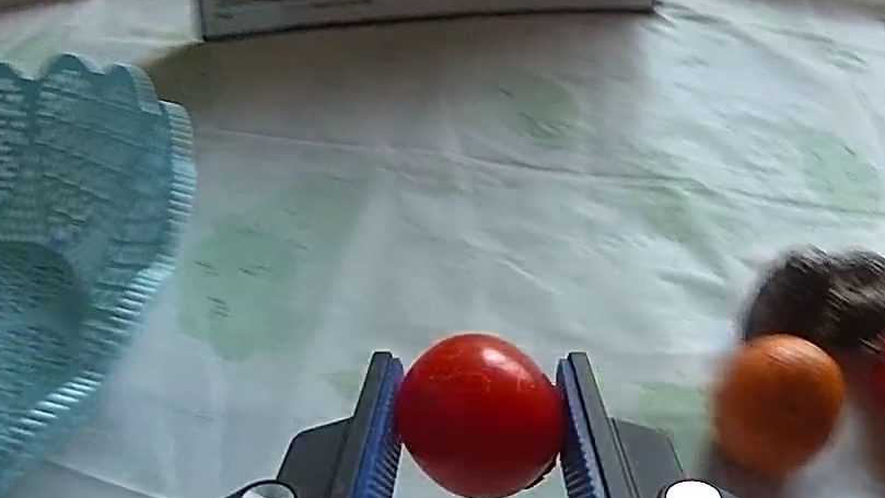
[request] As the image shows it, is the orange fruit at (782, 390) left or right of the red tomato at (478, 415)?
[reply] right
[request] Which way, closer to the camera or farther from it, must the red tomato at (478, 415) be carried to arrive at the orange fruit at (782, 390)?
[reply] farther
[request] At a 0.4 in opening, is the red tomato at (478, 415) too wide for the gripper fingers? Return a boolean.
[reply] true
